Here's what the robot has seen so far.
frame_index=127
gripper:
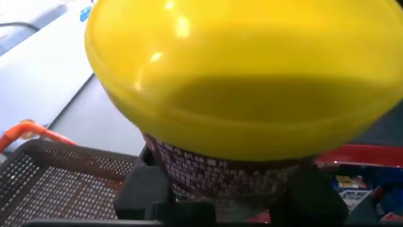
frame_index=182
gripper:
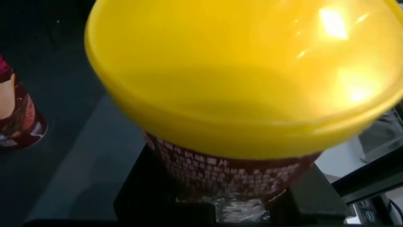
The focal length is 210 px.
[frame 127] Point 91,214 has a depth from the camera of 452 mm.
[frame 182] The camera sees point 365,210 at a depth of 433 mm.
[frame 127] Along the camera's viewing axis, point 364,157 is 371 mm out.
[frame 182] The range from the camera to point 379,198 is 437 mm.
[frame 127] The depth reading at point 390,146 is 361 mm.
